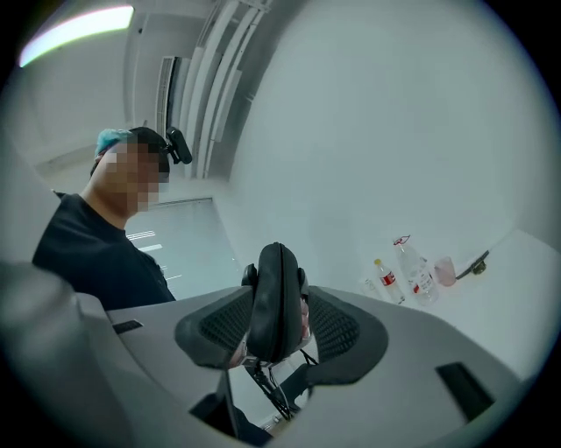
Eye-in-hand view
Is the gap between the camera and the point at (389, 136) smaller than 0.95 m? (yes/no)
Yes
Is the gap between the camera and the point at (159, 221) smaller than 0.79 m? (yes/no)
No
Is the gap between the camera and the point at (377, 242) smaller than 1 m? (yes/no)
Yes
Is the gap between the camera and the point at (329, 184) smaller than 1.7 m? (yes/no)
Yes
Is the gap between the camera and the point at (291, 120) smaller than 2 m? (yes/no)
Yes
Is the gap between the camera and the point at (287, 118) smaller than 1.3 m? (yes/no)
Yes
